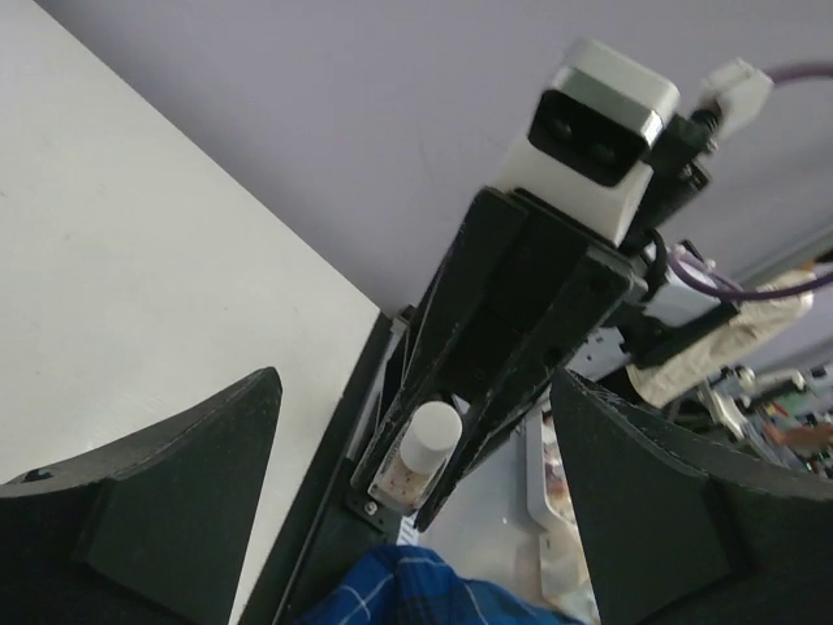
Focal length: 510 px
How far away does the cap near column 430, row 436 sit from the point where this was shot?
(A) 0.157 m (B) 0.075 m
A

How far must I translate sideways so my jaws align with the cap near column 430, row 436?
Right by 0.005 m.

